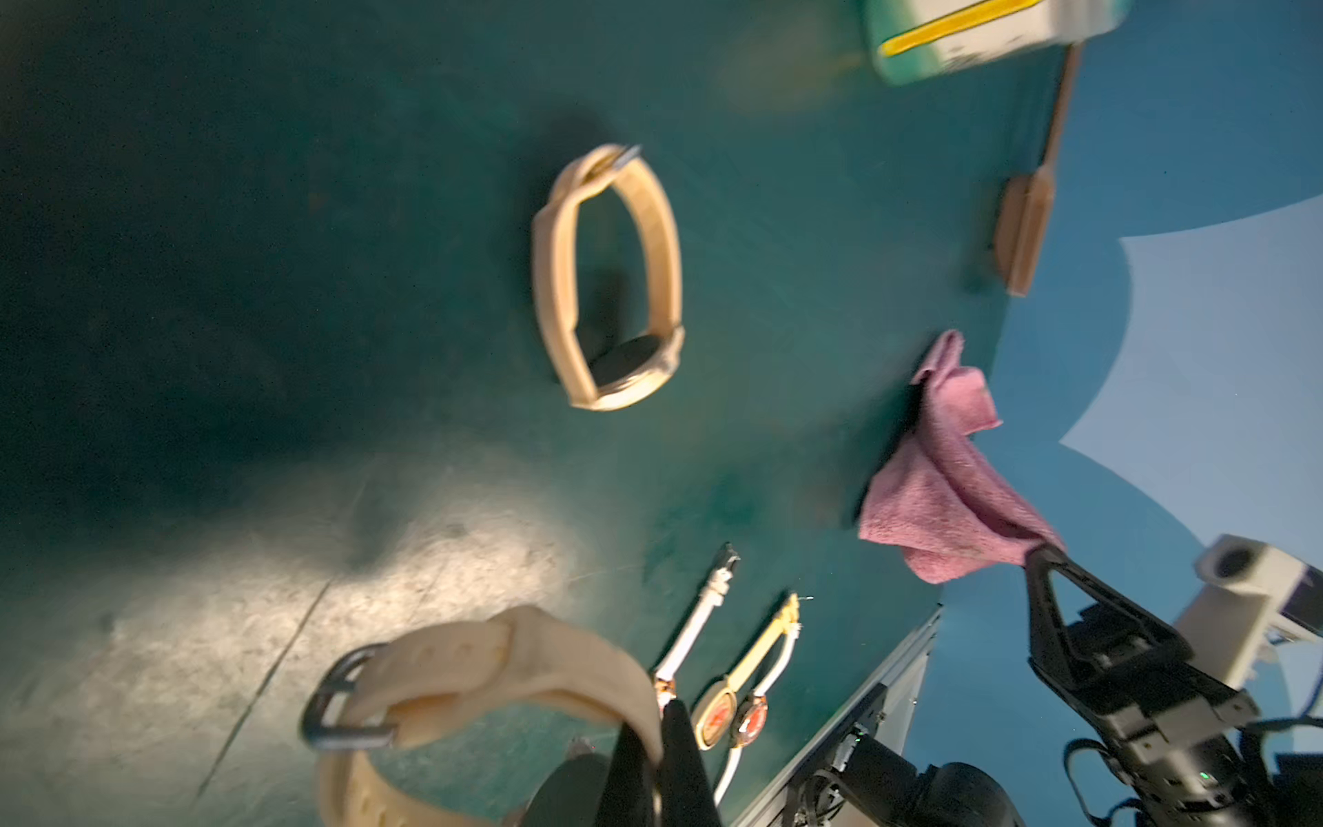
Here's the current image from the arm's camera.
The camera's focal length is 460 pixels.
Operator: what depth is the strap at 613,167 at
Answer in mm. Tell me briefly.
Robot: Maybe 129 mm.
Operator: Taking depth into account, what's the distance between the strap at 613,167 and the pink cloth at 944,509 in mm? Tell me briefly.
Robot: Around 322 mm.
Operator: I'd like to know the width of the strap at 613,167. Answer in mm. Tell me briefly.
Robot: Around 46 mm, I'd say.
